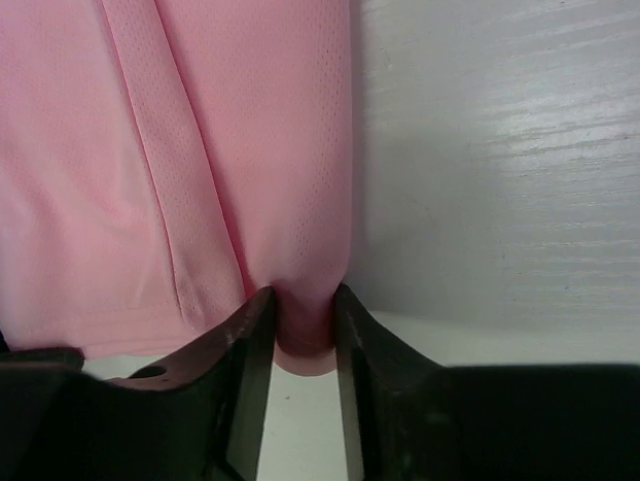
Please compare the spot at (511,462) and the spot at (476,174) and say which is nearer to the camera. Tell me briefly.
The spot at (511,462) is closer to the camera.

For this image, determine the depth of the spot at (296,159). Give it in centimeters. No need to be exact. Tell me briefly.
Roughly 12 cm.

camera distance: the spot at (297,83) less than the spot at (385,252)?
Yes

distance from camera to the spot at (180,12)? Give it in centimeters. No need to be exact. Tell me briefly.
11 cm or so.

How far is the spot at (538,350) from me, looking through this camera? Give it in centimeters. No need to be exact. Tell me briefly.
I'd say 14 cm.

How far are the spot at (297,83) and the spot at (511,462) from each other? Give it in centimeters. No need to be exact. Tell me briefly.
11 cm or so.

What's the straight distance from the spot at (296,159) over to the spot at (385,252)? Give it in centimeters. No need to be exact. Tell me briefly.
Around 4 cm, point to point.

